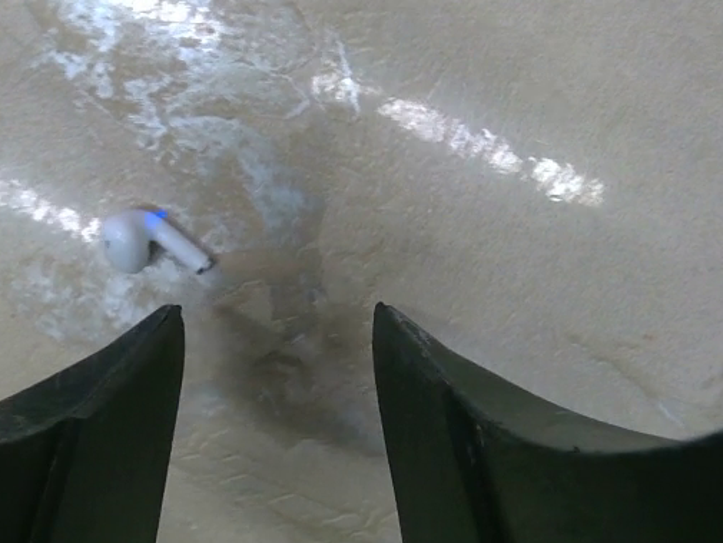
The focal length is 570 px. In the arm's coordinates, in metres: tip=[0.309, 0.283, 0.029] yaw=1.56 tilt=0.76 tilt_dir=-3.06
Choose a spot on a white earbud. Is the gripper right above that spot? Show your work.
White earbud: pixel (129, 232)
Spot straight below the gripper: (282, 302)
Offset right in the picture: about -0.045 m
Offset up in the picture: about 0.021 m
Picture right, in the arm's axes = (cos(yaw), sin(yaw)) = (cos(1.56), sin(1.56)) = (0.011, 1.000)
Picture up, in the arm's axes = (-sin(yaw), cos(yaw)) = (-1.000, 0.011)
Move = offset right * picture right + offset up * picture up = -0.045 * (0.011, 1.000) + 0.021 * (-1.000, 0.011) = (-0.021, -0.045) m
Goal = tip + move = (0.309, 0.283) + (-0.021, -0.045) = (0.288, 0.238) m
Length of the move = sqrt((-0.021)^2 + (-0.045)^2) = 0.050 m
Lined up (within 0.02 m)? 0.050 >= 0.02, so no
